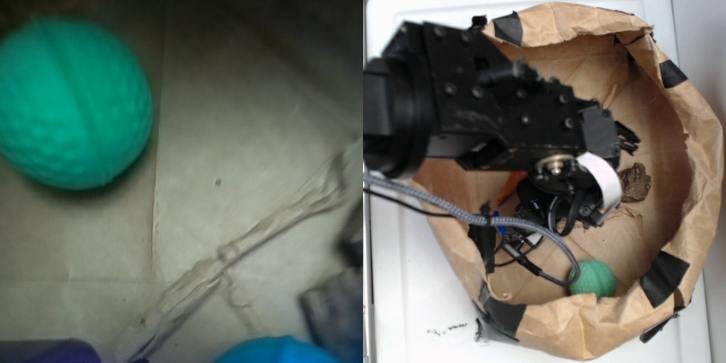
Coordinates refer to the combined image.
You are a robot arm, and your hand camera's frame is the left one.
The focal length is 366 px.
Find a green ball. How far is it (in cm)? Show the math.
Pixel: (65, 104)
Opposite edges: (1, 41), (131, 162)
Apparent size = sqrt((131 - 1)^2 + (162 - 41)^2) = 178 px
Actual size ≈ 3.8 cm
Depth = focal length * actual size / apparent size = 366 * 3.8 / 178 = 7.8 cm
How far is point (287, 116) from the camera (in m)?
0.110
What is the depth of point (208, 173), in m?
0.106
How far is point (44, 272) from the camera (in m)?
0.099
